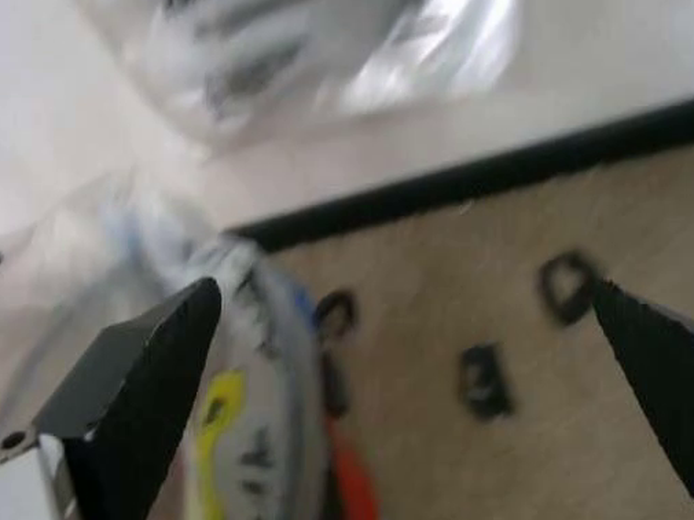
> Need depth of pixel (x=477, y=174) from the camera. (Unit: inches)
20.9 in
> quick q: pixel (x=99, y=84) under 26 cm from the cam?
no
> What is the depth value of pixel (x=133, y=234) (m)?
0.276 m
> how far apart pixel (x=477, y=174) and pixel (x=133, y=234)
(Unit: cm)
38.9 cm
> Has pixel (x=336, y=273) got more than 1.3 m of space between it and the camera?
no
